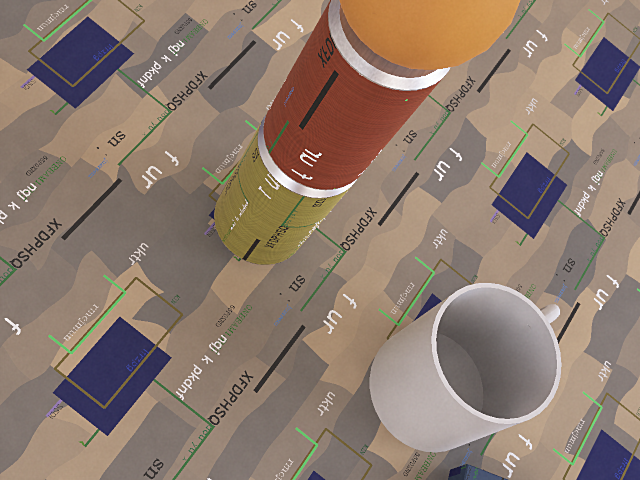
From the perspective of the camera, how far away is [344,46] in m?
0.433

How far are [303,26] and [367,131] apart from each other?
0.936 ft

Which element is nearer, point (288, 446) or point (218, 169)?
point (288, 446)

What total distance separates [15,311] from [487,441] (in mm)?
327

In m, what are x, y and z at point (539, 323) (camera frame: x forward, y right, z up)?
(0.589, 0.138, -0.052)

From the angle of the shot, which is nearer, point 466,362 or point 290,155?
point 290,155

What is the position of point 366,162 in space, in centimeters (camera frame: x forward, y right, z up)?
(51.7, 2.6, 4.3)

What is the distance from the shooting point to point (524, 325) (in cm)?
60.2

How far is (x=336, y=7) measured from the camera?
43.9cm

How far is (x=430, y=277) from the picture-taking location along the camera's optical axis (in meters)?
0.687

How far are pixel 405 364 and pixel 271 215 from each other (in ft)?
0.410

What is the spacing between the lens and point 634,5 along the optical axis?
865 mm

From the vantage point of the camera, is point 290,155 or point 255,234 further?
point 255,234

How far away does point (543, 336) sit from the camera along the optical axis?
1.936 feet

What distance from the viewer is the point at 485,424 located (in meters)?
0.555

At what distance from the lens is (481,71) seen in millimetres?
776

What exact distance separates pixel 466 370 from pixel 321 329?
0.109m
